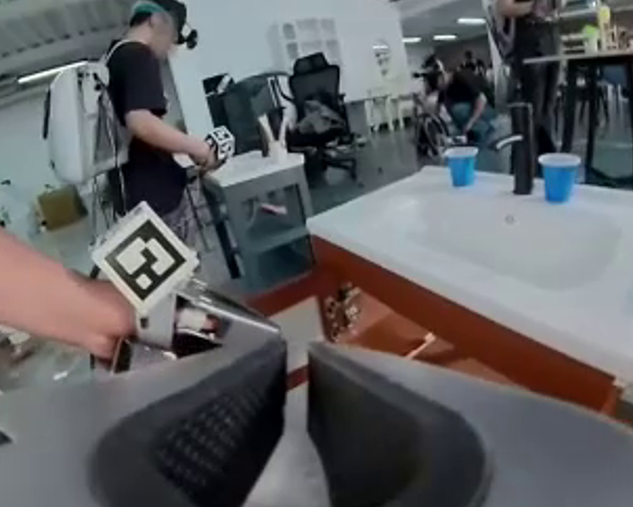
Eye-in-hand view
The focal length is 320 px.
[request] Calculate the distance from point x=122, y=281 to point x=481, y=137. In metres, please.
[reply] Approximately 3.400 metres.
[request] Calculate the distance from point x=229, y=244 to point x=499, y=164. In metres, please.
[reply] Approximately 2.070 metres.
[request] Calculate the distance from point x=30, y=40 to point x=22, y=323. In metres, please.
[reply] Approximately 5.170 metres.
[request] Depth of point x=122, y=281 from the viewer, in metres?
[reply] I'd say 0.238 metres.
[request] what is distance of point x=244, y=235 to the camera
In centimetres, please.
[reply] Roughly 134.8 centimetres from the viewpoint.
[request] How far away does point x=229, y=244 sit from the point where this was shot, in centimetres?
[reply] Looks like 199.0 centimetres.
